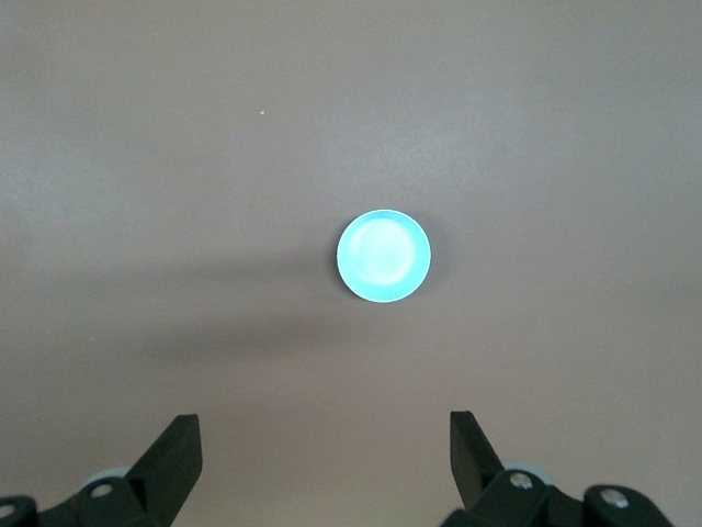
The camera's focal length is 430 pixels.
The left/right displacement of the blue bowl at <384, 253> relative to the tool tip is 5.7 centimeters to the right.
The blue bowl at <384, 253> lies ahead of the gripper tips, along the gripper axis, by 42.5 centimeters.
